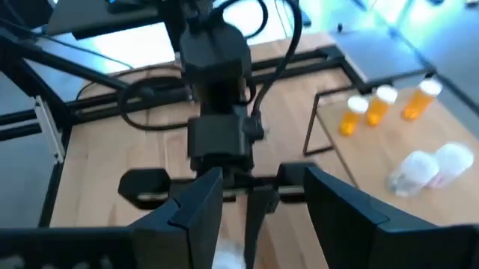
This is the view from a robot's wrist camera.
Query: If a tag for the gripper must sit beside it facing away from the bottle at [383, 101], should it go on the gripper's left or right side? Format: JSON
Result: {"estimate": "left"}
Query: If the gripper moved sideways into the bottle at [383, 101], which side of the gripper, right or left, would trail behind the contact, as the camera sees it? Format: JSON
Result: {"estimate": "left"}
